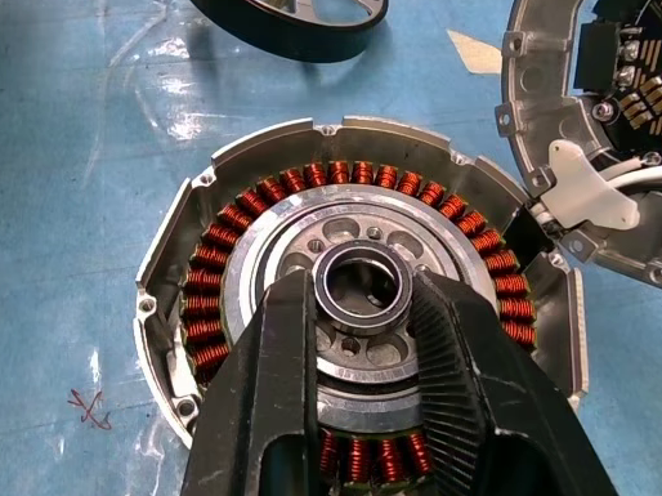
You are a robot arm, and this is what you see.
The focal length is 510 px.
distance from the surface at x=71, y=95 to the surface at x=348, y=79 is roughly 10.9 centimeters
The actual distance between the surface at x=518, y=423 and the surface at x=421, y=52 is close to 19.1 centimeters.
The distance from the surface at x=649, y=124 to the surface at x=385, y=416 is 7.7 centimeters.
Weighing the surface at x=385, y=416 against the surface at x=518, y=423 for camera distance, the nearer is the surface at x=518, y=423.
